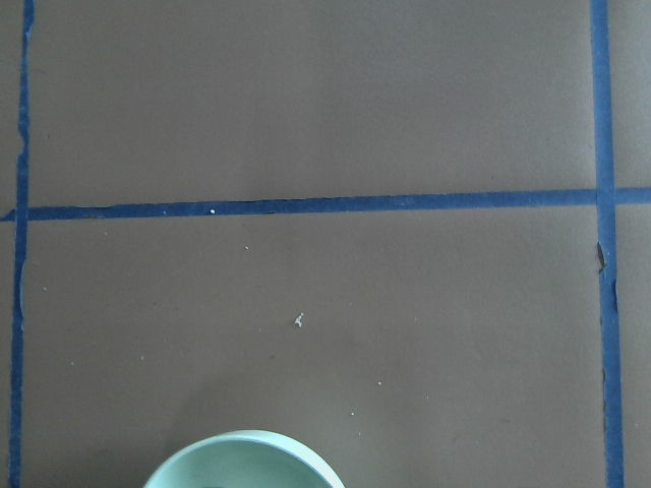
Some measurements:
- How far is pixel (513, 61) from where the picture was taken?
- ~11.6 inches.
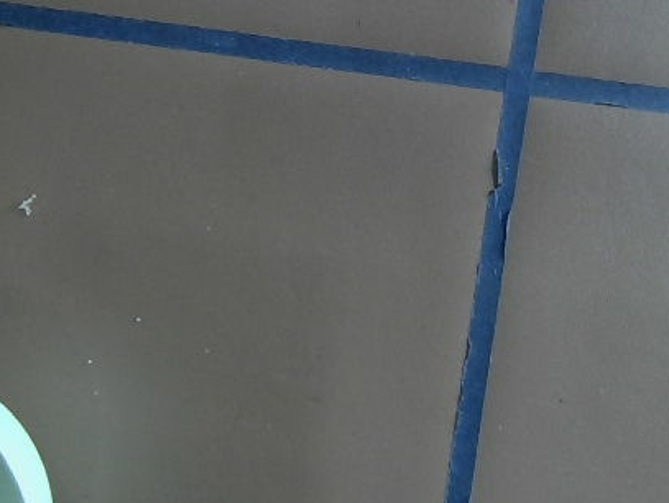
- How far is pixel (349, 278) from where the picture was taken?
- ~12.1 inches.
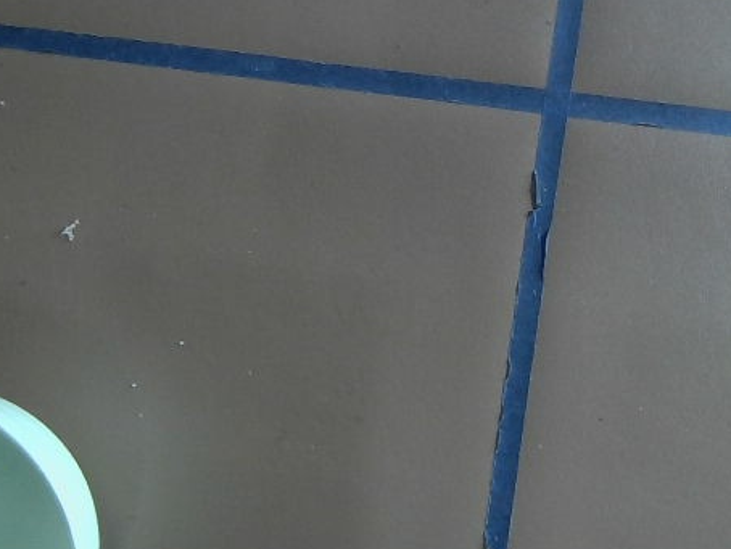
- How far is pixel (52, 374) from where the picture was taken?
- ~12.5 inches.
